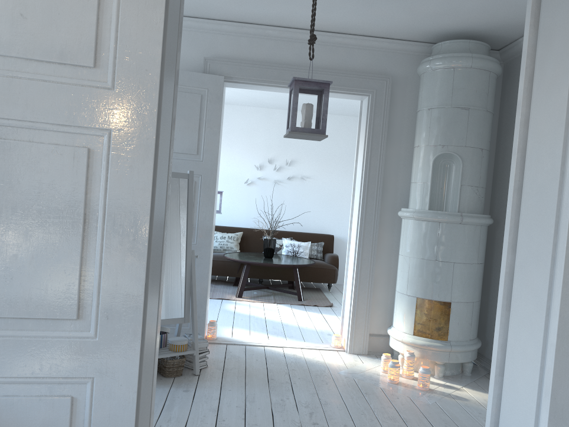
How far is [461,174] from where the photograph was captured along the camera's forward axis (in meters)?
4.18

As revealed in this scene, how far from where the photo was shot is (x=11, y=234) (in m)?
1.45

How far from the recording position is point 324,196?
8704 millimetres

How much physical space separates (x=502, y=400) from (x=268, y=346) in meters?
2.95

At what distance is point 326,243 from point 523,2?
5307 millimetres

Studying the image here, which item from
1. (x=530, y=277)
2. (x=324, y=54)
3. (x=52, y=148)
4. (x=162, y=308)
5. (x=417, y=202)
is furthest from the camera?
(x=324, y=54)

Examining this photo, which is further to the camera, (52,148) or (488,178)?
(488,178)

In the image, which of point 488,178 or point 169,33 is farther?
point 488,178

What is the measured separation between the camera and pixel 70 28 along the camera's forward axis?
4.80 ft

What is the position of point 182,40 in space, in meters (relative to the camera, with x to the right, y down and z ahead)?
(-0.88, -1.50, 4.57)

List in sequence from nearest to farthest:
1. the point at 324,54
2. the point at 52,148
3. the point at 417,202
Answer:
the point at 52,148 → the point at 417,202 → the point at 324,54

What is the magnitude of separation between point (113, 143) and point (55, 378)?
2.27 ft

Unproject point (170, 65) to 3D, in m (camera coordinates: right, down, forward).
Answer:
(-0.37, -0.48, 1.70)

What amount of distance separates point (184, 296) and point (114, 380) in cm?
238

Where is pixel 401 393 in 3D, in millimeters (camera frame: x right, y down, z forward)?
(854, 1308, 3793)

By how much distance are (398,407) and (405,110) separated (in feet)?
8.43

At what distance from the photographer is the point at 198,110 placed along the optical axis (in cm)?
447

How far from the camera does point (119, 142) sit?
151cm

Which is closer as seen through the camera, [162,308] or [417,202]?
[162,308]

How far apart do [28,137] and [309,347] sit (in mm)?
3722

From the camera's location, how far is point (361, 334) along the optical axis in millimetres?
4704

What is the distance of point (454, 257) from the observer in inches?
163

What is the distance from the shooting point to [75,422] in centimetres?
152
